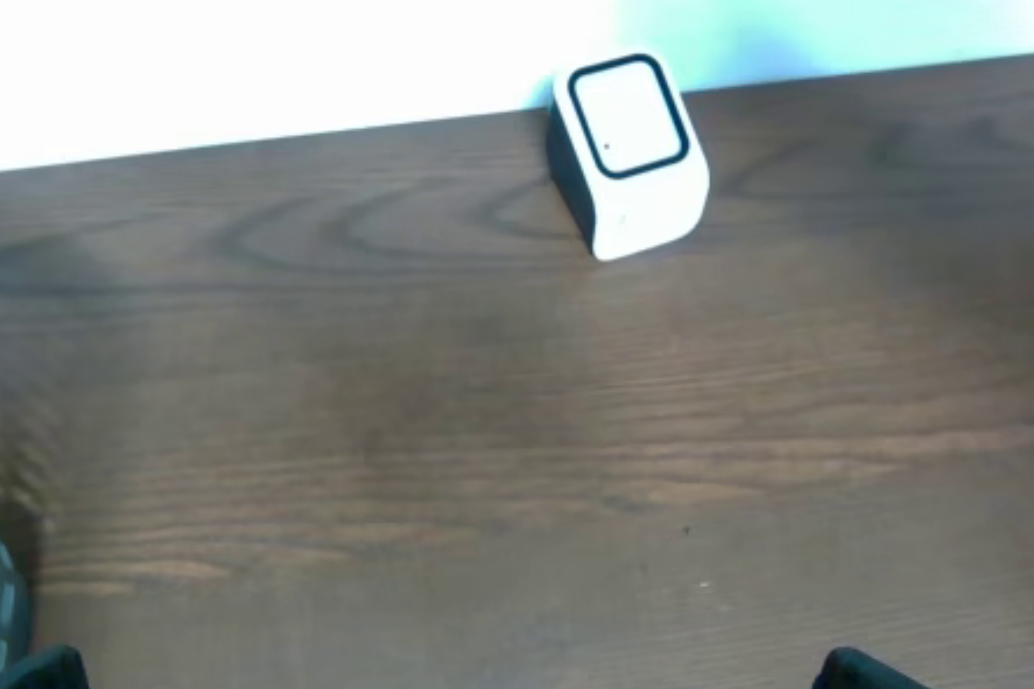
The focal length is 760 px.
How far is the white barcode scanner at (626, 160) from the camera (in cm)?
53.4
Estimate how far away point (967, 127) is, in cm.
62.8
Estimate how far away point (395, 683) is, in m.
0.450
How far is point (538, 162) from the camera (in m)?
0.609
